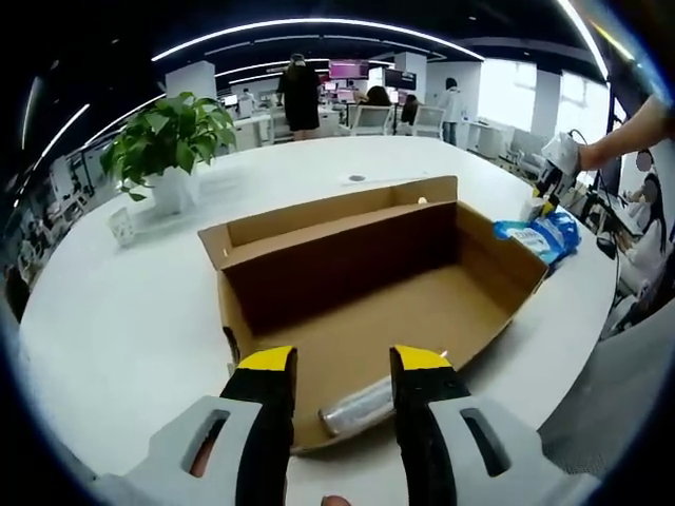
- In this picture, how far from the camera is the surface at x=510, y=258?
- ~20.9 cm
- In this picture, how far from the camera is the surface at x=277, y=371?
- ~8.1 cm
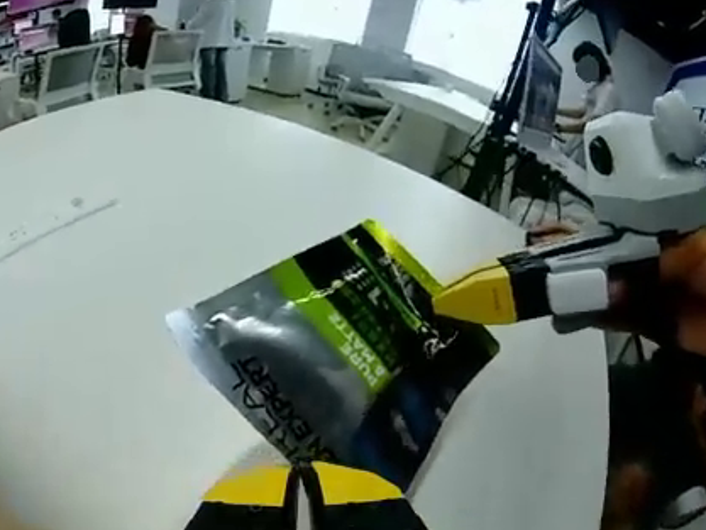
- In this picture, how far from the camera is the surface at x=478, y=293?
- ~17.6 cm
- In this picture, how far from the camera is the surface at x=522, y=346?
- ~31.6 cm
